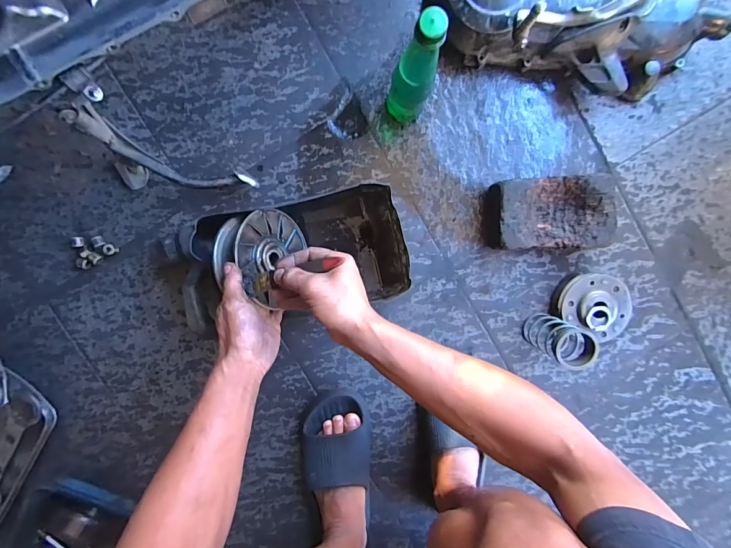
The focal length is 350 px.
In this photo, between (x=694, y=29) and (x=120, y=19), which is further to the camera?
(x=694, y=29)

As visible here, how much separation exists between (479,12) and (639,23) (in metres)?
0.216

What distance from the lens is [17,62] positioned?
1.026 ft

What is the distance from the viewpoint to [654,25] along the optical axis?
0.490m

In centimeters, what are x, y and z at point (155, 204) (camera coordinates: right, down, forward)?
(-33.5, -11.1, 56.8)

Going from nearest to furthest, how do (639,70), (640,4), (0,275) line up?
(640,4), (639,70), (0,275)

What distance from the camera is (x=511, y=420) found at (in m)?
0.333

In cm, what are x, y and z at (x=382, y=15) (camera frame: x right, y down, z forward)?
(2.6, -39.7, 54.4)

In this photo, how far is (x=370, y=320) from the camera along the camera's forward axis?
1.239ft

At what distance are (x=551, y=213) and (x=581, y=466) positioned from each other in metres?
0.370

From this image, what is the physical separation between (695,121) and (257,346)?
736 mm

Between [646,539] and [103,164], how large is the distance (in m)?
0.766

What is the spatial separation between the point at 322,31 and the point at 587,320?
1.990 feet

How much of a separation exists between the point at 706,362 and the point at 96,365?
3.347 feet

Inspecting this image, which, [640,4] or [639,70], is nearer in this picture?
[640,4]

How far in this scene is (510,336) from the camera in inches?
23.37

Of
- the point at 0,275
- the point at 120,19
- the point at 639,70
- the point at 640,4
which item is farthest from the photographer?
the point at 0,275

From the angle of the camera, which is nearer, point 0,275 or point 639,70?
point 639,70

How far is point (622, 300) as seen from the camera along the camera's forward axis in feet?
1.823

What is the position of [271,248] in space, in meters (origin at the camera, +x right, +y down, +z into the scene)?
(-0.129, -0.035, 0.489)

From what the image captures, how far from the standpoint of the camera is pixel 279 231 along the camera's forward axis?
511 mm

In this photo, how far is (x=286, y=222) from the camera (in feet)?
1.713

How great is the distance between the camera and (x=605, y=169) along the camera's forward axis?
56.7 centimetres
